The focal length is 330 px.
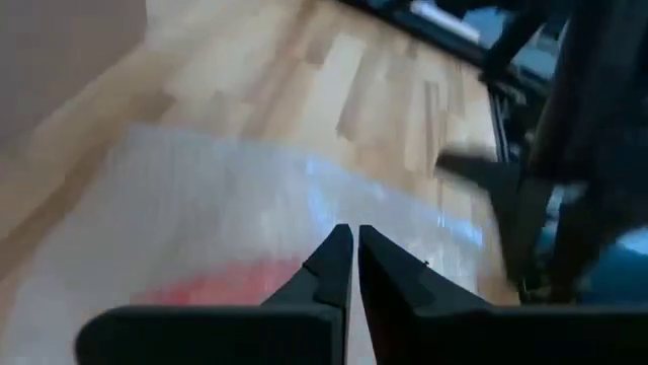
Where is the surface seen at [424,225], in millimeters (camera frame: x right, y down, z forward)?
(101, 41, 338)

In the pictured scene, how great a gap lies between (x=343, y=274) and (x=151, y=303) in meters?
0.196

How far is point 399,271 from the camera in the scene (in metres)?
0.073

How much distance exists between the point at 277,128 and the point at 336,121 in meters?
0.076

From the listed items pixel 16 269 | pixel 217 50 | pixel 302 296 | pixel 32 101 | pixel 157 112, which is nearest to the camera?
pixel 302 296

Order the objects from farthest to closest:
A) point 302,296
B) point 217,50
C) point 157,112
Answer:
point 217,50 → point 157,112 → point 302,296

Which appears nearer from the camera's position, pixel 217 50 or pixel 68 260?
pixel 68 260

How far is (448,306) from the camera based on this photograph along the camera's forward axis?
0.058 m

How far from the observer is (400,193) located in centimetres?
35.2

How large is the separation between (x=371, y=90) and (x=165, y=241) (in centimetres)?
32.1

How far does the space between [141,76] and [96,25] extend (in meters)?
0.055

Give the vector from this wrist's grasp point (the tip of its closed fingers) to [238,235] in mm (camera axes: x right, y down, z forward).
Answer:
(-81, 21, 154)

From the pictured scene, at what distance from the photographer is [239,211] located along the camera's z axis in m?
0.276

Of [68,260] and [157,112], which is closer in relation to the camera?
[68,260]

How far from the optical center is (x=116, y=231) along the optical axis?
9.18 inches

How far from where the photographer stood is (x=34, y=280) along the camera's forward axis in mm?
200

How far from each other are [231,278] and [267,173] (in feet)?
0.344

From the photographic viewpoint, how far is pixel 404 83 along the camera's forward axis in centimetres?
48.6

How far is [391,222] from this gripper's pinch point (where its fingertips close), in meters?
0.222

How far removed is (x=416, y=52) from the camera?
0.560m

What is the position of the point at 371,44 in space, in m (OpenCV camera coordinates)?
(0.071, -0.227, 0.523)

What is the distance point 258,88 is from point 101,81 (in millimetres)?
151

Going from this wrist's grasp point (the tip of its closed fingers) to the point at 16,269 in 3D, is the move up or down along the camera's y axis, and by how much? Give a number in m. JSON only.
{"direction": "down", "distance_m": 0.032}

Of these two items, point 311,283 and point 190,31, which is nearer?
point 311,283

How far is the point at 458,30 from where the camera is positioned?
2.027ft

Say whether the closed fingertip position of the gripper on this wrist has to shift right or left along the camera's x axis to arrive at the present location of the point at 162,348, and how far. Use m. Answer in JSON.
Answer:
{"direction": "left", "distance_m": 0.028}

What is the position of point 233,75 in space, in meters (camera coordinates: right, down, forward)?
(-0.106, -0.125, 0.371)
